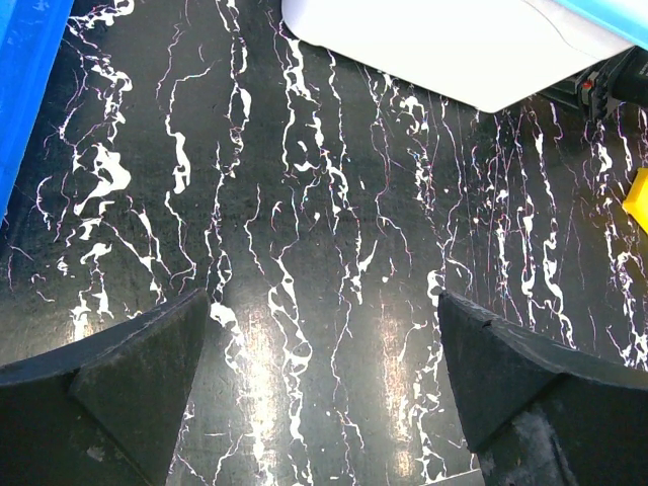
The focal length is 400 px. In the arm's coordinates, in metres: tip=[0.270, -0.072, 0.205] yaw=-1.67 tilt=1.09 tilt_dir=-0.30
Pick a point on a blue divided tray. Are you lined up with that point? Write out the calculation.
Blue divided tray: at (32, 24)
Going straight down, the gripper lands at: (235, 309)
Offset right in the image ≈ -0.149 m
Offset up in the image ≈ 0.174 m
Image right, in the arm's axes = (cos(yaw), sin(yaw)) = (cos(-1.67), sin(-1.67)) = (-0.099, -0.995)
Image up, in the arm's axes = (-sin(yaw), cos(yaw)) = (0.995, -0.099)
Move = offset right × image right + offset up × image up = -0.149 × (-0.099, -0.995) + 0.174 × (0.995, -0.099) = (0.188, 0.131) m
Goal = tip + move = (0.270, -0.072) + (0.188, 0.131) = (0.458, 0.059) m
Distance to move = √(0.188² + 0.131²) = 0.229 m
Lined up (within 0.02 m)? 0.229 ≥ 0.02, so no
